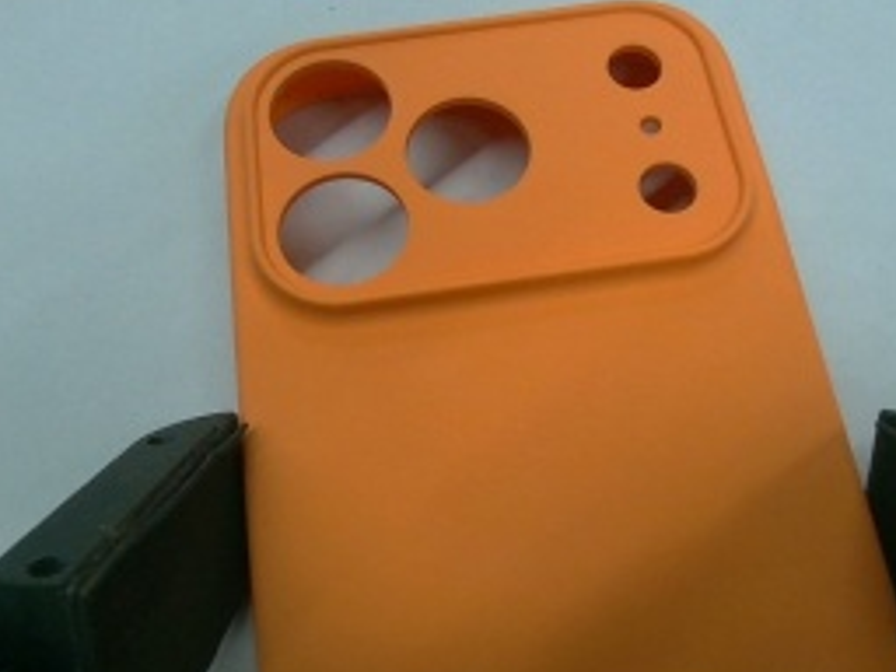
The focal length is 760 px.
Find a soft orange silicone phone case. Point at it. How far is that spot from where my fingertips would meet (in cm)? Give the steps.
Where the fingertips would meet: pixel (541, 460), depth ≈ 11.4 cm
Soft orange silicone phone case: pixel (575, 614), depth ≈ 8.1 cm
Forward = object depth - fingertip depth = 8.1 - 11.4 = -3.3 cm
Right of the fingertips ≈ 0.1 cm
Down from the fingertips ≈ 1.4 cm
Distance = sqrt(forward^2 + right^2 + down^2) = sqrt((-3.3)^2 + 0.1^2 + 1.4^2) = 3.6 cm
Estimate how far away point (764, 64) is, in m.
0.124
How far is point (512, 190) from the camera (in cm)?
9.4
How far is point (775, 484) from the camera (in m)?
0.085
